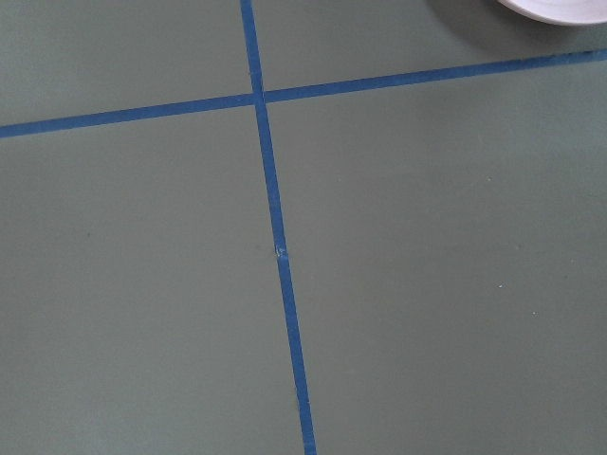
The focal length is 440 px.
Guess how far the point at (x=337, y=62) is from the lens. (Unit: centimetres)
38.4 cm

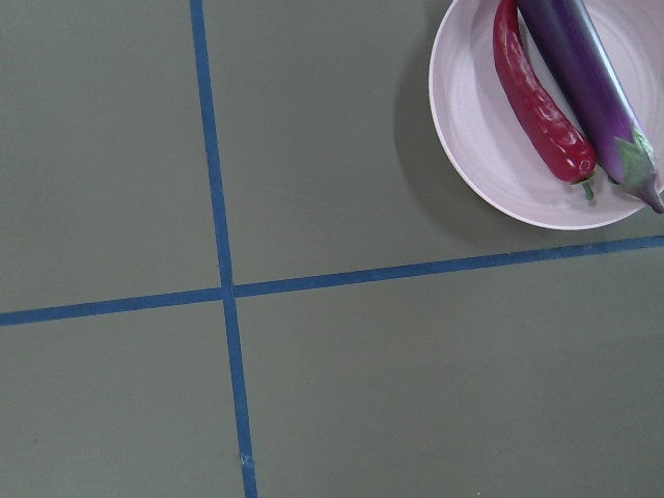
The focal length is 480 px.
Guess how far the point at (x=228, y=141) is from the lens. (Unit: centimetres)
38.7 cm

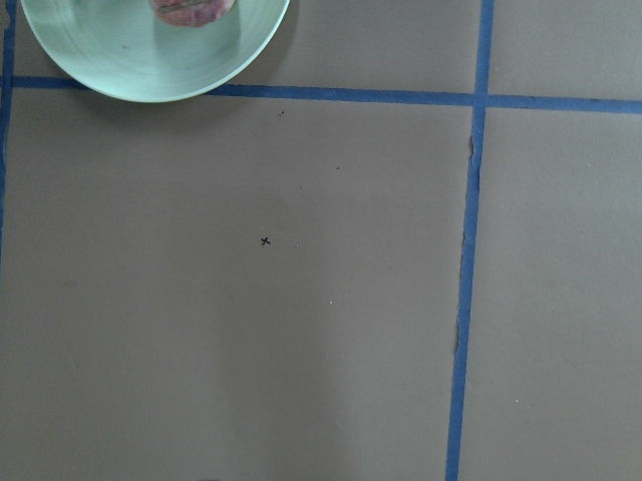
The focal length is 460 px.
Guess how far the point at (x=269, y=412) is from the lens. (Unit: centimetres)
39.2 cm

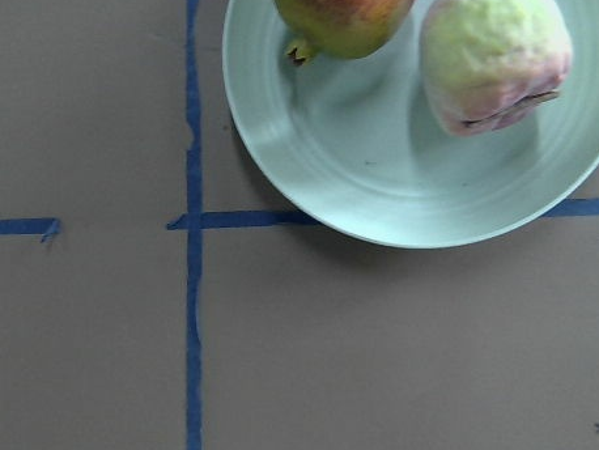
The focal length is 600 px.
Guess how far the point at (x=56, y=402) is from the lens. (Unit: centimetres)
38.8 cm

